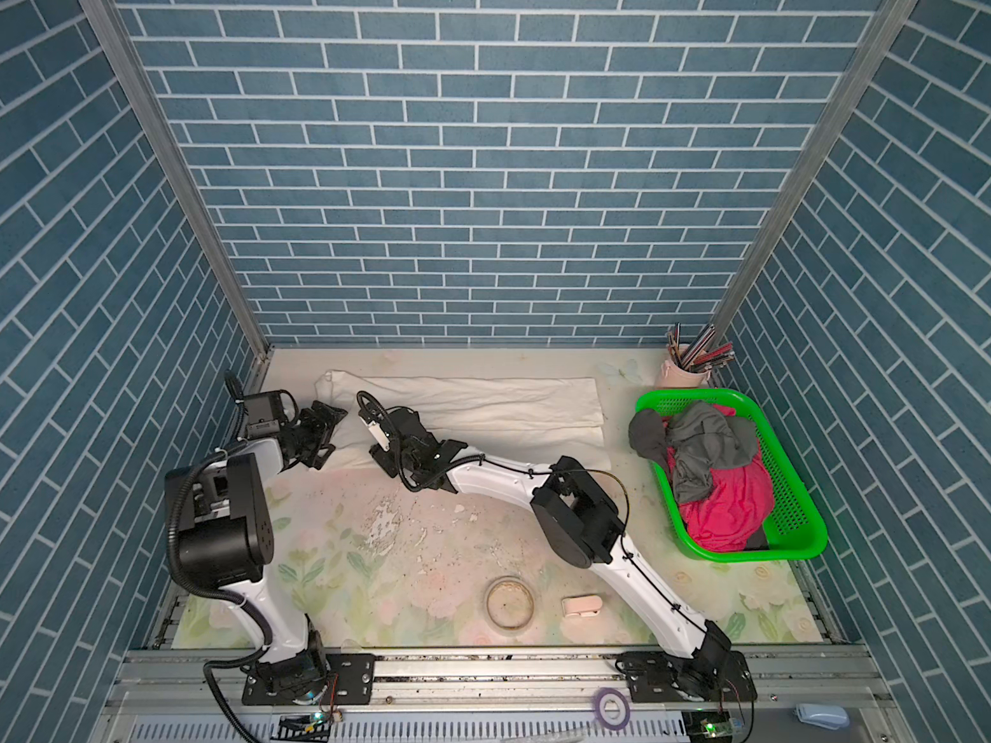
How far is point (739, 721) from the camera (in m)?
0.708
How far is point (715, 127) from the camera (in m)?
0.856
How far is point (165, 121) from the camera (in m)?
0.835
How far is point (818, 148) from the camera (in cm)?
86.1
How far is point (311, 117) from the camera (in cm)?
83.6
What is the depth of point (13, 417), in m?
0.580
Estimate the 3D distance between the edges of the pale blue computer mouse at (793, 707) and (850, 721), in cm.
7.0
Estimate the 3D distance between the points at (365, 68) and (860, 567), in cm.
118.6
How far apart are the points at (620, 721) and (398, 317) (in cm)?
93.9
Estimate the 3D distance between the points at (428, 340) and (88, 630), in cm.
87.9
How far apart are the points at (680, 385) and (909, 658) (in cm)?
58.4
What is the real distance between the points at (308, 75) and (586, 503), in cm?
82.2
